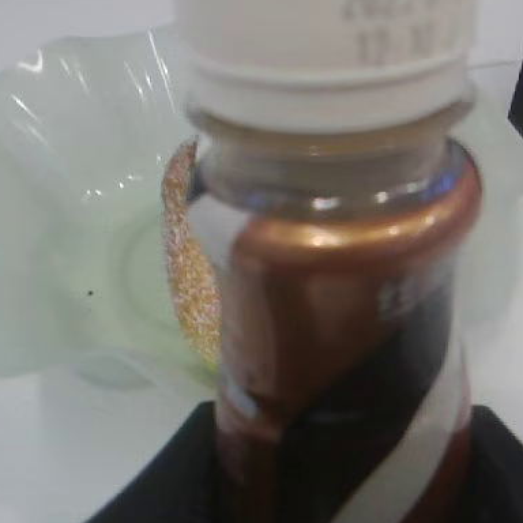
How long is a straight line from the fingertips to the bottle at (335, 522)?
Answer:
about 29 mm
